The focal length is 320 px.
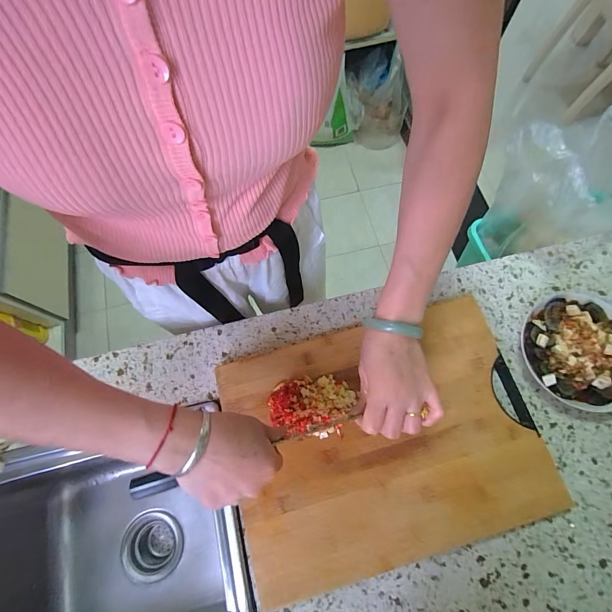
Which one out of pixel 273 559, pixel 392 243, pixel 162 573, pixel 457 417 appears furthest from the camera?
pixel 392 243

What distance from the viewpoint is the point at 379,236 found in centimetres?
144.9

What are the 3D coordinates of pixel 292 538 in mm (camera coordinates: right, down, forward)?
(-16, 283, 384)

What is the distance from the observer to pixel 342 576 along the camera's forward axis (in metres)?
0.369

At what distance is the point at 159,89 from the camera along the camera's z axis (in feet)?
0.556

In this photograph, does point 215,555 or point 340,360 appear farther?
point 215,555

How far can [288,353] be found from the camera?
18.61 inches

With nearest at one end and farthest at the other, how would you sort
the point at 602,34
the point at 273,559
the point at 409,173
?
the point at 409,173 → the point at 273,559 → the point at 602,34

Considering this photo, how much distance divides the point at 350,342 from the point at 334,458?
0.166m

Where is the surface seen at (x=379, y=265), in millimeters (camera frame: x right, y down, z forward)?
(316, -173, 1400)

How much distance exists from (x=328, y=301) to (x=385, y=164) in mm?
1301

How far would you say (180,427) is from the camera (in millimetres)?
256

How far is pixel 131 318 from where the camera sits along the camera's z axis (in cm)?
133.0

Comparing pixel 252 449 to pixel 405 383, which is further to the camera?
pixel 405 383

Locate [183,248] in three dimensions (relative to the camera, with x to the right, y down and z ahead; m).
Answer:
(-0.124, -0.058, 0.329)

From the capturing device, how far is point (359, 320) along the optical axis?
50.1 cm

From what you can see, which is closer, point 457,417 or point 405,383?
point 405,383

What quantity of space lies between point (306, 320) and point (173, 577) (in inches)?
20.77

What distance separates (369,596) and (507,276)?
49.1 cm

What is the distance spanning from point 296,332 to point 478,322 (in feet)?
0.875

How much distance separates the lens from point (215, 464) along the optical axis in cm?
26.8

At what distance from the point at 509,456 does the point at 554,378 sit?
12.4cm

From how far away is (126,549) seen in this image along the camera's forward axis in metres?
0.568
